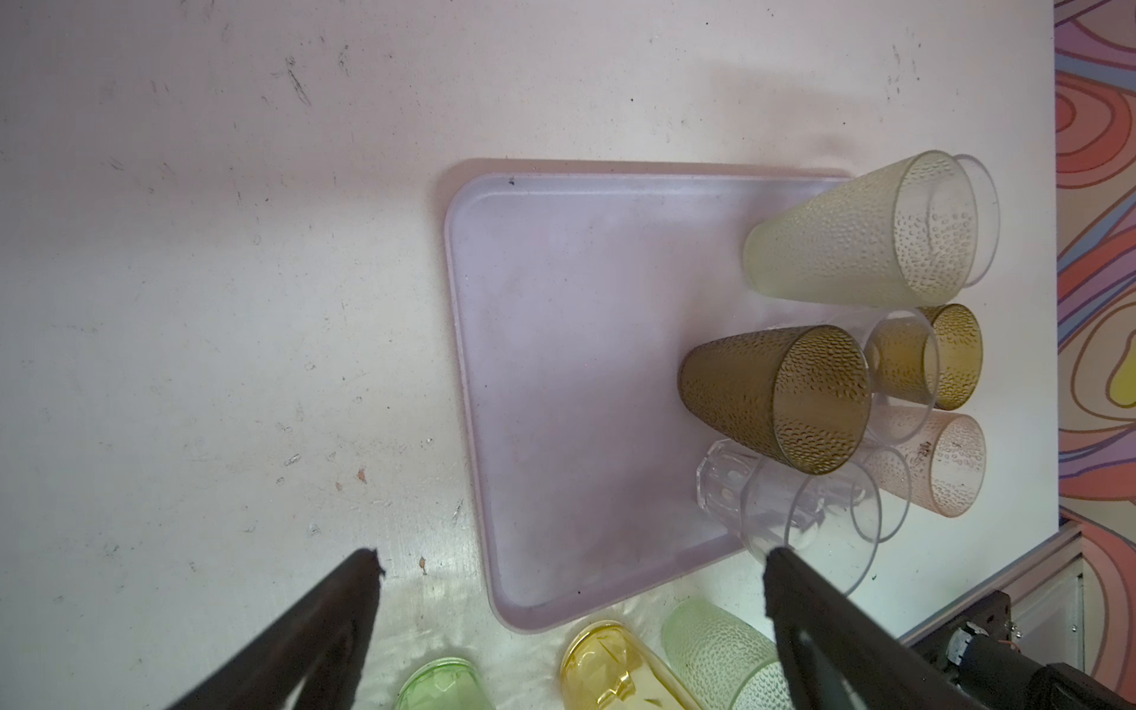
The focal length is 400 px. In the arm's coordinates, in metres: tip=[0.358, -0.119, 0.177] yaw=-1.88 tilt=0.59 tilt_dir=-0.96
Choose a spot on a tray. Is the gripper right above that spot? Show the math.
Tray: pixel (597, 279)
Spot straight below the gripper: (472, 436)
Gap right in the picture ≈ 0.083 m
Gap up in the picture ≈ 0.093 m
Picture right, in the arm's axes = (cos(yaw), sin(yaw)) = (cos(-1.88), sin(-1.88)) = (-0.304, -0.953)
Picture up, in the arm's axes = (-sin(yaw), cos(yaw)) = (0.953, -0.304)
Move = gap right × picture right + gap up × picture up = 0.083 × (-0.304, -0.953) + 0.093 × (0.953, -0.304) = (0.063, -0.107) m
Goal = tip + move = (0.358, -0.119) + (0.063, -0.107) = (0.421, -0.226) m
Distance to move = √(0.063² + (-0.107)²) = 0.124 m
Lined up (within 0.02 m)? 0.124 ≥ 0.02, so no
